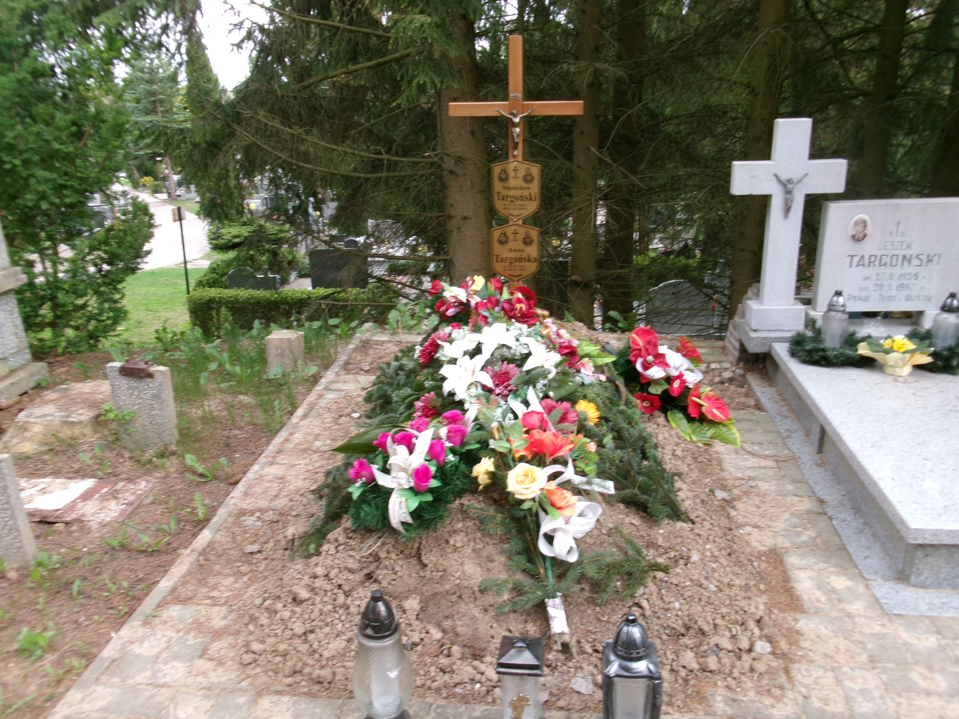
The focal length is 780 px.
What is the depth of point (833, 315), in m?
3.309
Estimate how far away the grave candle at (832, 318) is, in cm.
336.7
